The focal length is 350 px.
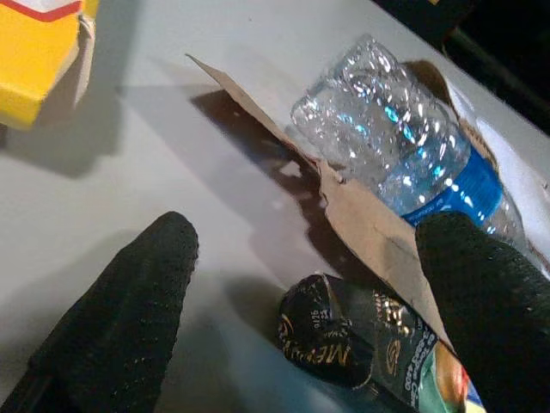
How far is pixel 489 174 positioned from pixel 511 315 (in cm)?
10.9

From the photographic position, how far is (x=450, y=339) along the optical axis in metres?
0.09

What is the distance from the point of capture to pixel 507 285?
0.07m

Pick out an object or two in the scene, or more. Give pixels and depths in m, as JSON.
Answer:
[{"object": "crumpled dark wrapper", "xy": [360, 345], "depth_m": 0.096}]

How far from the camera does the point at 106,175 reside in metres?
0.11

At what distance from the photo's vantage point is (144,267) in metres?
0.07

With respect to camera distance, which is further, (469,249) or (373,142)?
(373,142)

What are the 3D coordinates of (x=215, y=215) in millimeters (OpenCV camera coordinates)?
(-21, 3, 121)

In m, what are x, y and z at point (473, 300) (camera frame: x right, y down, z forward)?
(0.042, 0.020, 0.075)

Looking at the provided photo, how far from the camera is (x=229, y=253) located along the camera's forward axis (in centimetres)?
11.6

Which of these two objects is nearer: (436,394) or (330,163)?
(436,394)

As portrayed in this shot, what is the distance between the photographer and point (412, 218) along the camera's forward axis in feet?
0.50

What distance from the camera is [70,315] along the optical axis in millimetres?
62

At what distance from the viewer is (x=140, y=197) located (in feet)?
0.36

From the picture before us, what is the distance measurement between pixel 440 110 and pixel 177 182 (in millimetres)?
112

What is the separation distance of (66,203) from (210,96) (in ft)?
0.26

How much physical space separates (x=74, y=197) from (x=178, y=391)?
6.0 cm

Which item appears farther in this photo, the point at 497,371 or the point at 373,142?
the point at 373,142
